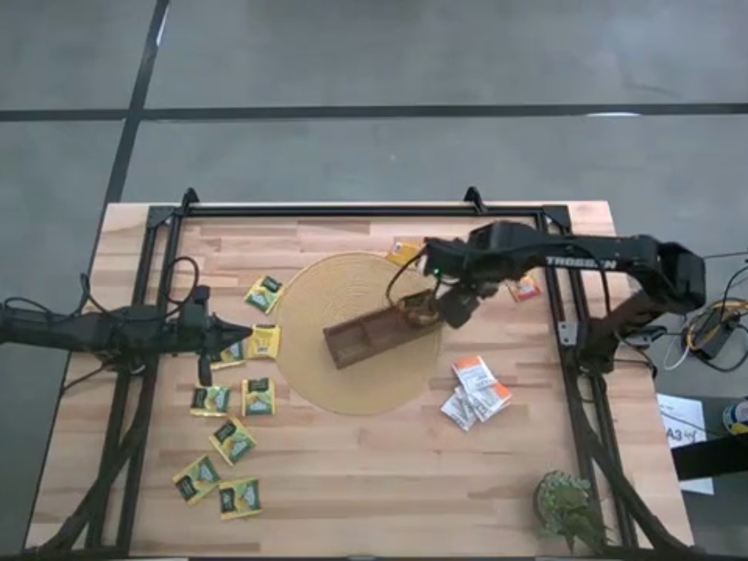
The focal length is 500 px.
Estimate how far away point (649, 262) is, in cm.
64.6
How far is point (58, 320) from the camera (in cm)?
84.8
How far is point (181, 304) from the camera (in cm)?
85.7
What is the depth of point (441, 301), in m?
0.885
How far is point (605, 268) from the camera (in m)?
0.681
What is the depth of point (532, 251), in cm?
70.2
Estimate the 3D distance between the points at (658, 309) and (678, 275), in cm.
5.8
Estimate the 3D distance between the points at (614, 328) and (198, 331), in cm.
70.0
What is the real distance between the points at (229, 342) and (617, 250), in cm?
65.3
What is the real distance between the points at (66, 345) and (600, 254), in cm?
89.6
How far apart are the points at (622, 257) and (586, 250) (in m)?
0.045
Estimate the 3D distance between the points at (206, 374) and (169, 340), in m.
0.093
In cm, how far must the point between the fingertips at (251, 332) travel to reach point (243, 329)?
1.7
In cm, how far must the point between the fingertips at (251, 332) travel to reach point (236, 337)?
3.3
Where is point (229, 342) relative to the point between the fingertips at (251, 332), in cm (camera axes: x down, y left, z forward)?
1.6, 3.8, -1.3
